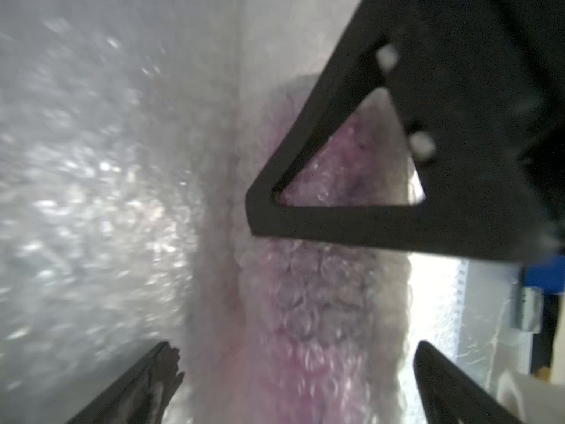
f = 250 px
What depth does the camera see the surface at (467, 404) at?
2.6 inches
Which is nearest the camera out of the surface at (100, 326) and the surface at (216, 324)?
the surface at (100, 326)
how about the surface at (152, 18), is it farther than 2.8 inches from the camera
Return a boolean.
true
Which one is deeper in the image, the surface at (526, 312) or the surface at (229, 281)?
the surface at (526, 312)
What's the depth to the surface at (223, 250)?
4.7 inches
From the surface at (526, 312), how far is the surface at (216, 324)?
23.0 inches
